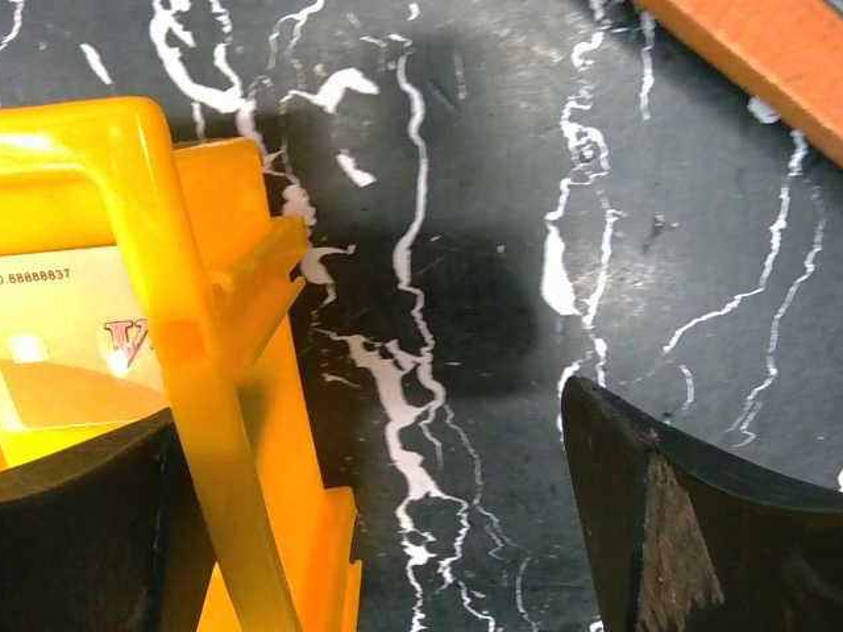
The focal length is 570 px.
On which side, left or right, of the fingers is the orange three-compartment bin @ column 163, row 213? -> Left
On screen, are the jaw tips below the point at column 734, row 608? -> No
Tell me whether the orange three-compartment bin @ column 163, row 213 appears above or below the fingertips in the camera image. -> Above
